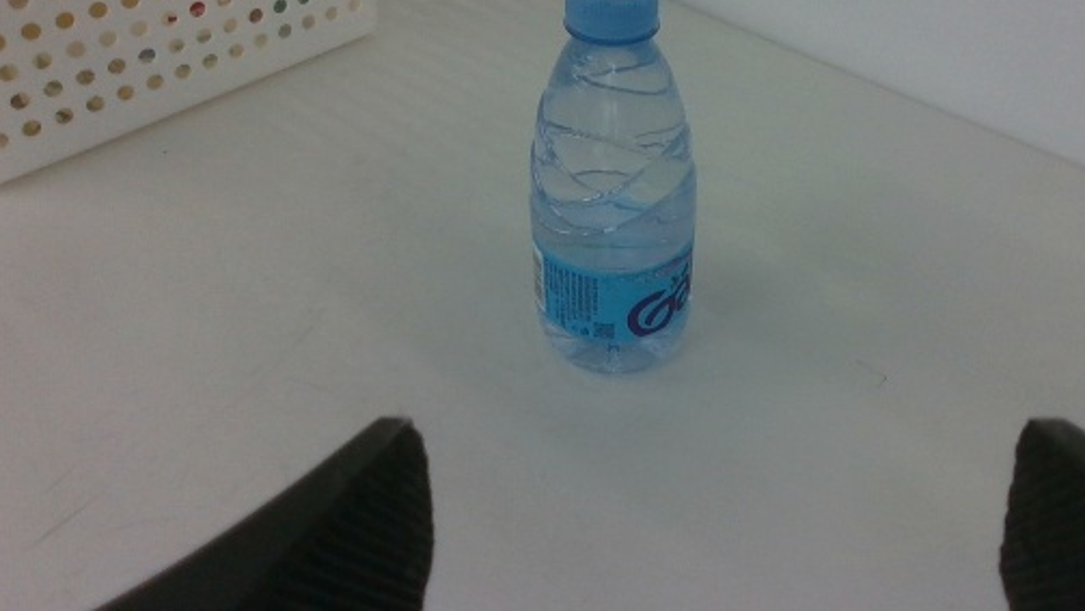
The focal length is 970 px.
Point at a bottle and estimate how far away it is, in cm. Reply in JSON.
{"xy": [613, 171], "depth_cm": 34.3}
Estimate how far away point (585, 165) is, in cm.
34.4
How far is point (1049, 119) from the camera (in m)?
0.543
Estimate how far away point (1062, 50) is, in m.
0.519
